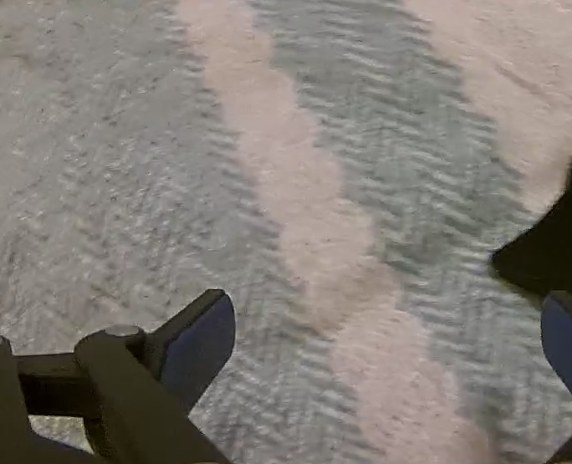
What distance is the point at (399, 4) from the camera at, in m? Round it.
0.28 m
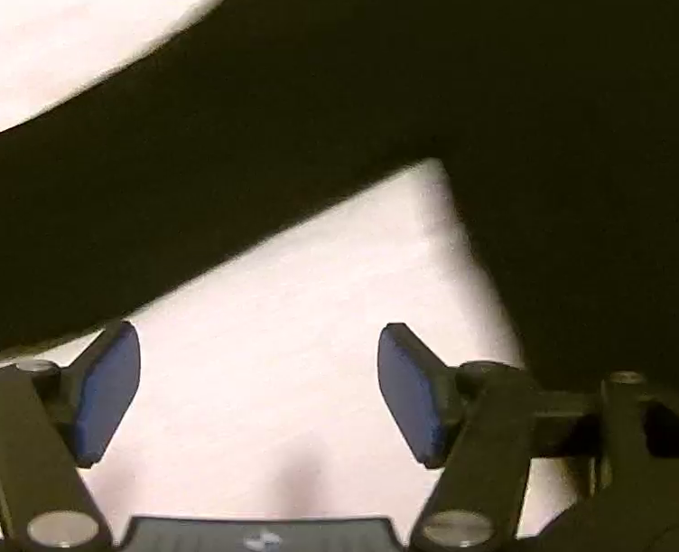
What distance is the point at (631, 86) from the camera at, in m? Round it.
0.34 m
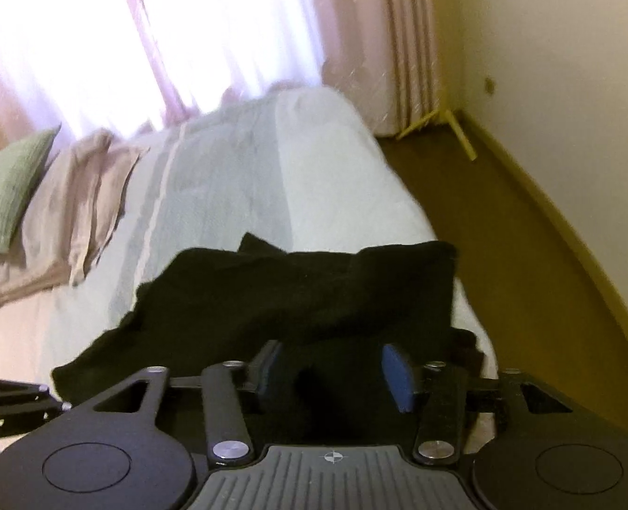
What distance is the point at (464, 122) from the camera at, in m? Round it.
1.76 m
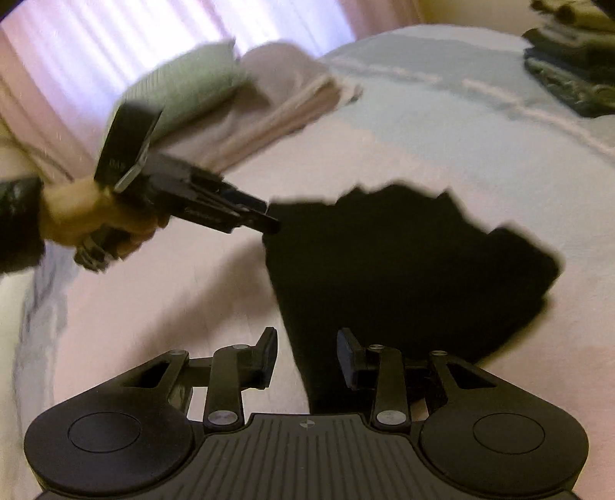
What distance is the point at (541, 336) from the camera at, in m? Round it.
0.15 m
